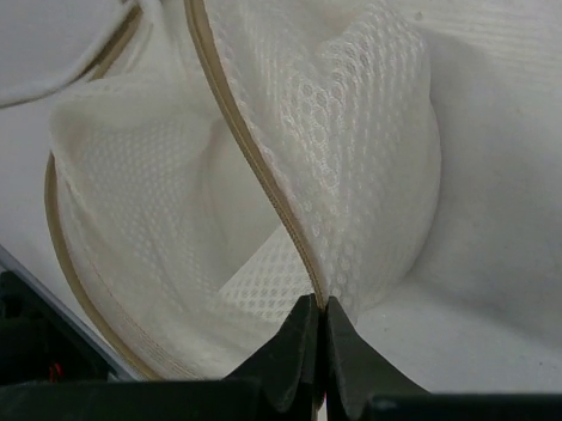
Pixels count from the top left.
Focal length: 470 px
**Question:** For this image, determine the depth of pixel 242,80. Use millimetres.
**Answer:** 153 millimetres.

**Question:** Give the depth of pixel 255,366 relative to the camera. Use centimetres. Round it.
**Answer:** 9 centimetres.

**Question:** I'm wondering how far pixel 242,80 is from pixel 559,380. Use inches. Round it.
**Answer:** 7 inches.

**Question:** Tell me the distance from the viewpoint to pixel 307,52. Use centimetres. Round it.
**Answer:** 16 centimetres.

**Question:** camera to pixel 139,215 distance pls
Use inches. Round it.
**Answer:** 9 inches.

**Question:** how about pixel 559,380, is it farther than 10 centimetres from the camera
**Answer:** Yes.

